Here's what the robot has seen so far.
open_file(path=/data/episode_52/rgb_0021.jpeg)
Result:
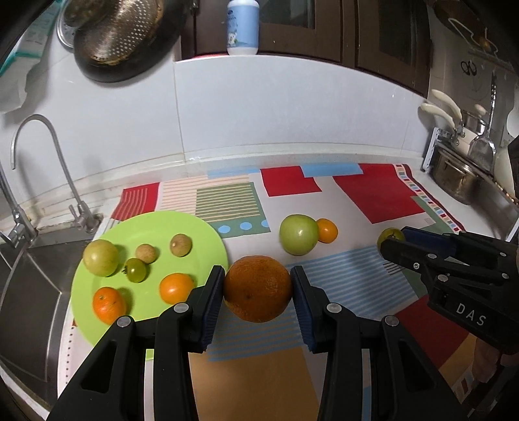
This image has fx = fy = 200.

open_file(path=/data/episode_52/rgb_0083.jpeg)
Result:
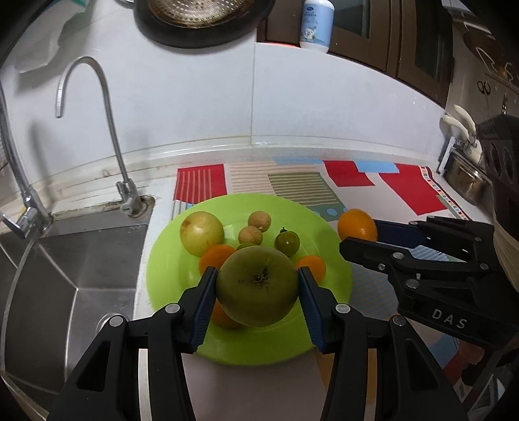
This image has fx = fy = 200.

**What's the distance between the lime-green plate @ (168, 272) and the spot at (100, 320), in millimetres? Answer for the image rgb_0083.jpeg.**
122

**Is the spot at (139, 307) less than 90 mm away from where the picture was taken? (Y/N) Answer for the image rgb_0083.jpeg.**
N

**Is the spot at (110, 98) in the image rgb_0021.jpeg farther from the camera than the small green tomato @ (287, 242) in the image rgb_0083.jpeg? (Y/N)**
Y

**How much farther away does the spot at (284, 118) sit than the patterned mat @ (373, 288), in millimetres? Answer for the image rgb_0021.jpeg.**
159

